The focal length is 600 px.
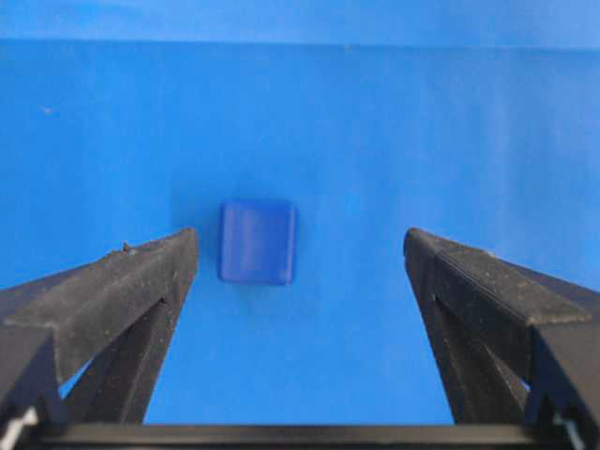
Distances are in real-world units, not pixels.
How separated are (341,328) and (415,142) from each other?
116mm

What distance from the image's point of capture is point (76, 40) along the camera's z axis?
1.085 feet

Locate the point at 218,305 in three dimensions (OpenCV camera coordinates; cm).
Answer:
(-4.1, 4.8, 34.4)

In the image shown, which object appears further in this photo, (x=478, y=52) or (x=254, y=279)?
(x=478, y=52)

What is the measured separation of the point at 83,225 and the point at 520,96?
260 millimetres

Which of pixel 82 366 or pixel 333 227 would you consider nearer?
pixel 82 366

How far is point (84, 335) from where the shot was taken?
102mm

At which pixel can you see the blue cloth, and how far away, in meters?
(257, 243), 0.301 meters

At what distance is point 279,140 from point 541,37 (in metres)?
0.160

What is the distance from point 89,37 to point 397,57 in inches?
6.78

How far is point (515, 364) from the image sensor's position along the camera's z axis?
96 millimetres

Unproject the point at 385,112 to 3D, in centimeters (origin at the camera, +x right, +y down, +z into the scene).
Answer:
(5.4, -6.2, 33.9)

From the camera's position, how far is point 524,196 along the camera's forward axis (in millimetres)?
345

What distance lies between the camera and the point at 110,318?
112mm

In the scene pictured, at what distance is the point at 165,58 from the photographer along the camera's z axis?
33.3 centimetres

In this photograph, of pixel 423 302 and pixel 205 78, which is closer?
pixel 423 302

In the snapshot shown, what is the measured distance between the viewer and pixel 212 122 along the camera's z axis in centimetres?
33.7

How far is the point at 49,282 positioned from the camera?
0.116m
